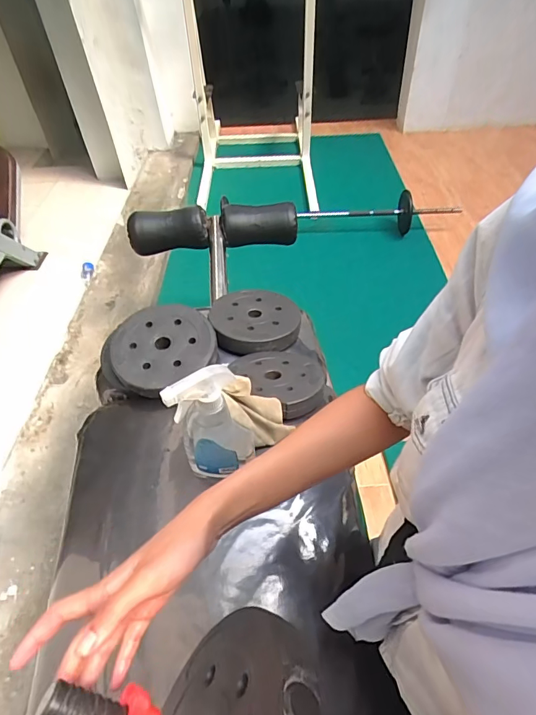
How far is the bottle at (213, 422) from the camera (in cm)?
55.8
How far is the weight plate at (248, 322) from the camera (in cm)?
88.1
